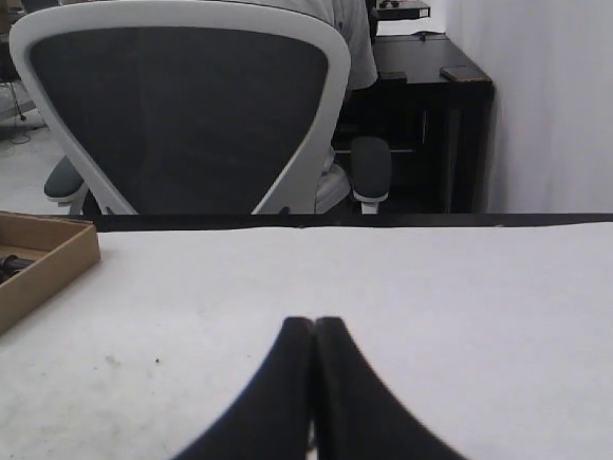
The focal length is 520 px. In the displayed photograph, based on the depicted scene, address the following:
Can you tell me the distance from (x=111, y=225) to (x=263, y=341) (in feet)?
1.013

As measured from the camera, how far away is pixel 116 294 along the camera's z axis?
19.66 inches

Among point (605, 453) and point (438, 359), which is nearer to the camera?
point (605, 453)

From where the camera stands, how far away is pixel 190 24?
0.704 metres

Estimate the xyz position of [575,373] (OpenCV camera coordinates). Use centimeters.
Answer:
(19.5, 10.4, 37.7)

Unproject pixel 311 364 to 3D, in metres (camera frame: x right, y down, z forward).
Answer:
(0.001, 0.025, 0.096)

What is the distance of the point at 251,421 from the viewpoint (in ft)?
0.248

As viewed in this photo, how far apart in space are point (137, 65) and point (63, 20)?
10.9cm

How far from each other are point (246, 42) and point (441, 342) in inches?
19.69

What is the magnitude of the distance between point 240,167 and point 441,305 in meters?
0.468

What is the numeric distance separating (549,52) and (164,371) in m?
0.849

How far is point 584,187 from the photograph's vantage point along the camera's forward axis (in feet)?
2.550

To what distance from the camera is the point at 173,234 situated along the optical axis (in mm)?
606

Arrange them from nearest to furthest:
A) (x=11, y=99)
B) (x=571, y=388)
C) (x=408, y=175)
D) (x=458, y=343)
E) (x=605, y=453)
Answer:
(x=605, y=453), (x=571, y=388), (x=458, y=343), (x=408, y=175), (x=11, y=99)

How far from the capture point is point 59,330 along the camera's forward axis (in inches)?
17.92

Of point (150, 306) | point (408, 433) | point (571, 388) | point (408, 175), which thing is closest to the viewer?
point (408, 433)

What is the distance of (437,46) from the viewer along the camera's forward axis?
1.770 metres

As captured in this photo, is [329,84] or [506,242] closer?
[506,242]

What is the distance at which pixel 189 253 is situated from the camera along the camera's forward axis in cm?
56.3

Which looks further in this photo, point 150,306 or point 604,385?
point 150,306

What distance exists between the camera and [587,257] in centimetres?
51.6

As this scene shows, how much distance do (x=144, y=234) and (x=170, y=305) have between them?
16.0cm

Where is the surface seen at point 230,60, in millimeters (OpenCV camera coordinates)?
(-108, -241, 731)
